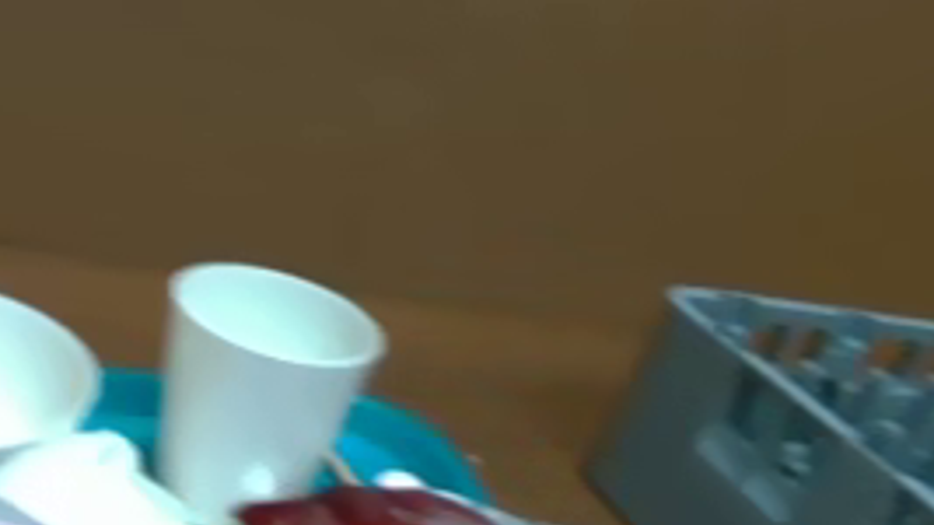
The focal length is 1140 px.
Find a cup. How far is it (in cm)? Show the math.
Position in the image: (309, 330)
Edge pixels: (164, 389), (349, 409)
Apparent size = sqrt((349 - 164)^2 + (409 - 389)^2) = 186 px
True size: about 6.5 cm
Depth = focal length * true size / apparent size = 1140 * 6.5 / 186 = 39.8 cm
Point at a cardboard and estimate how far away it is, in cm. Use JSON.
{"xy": [550, 40], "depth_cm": 67.1}
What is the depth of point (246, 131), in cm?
62.7
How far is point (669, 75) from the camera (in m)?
0.72
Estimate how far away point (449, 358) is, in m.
0.66
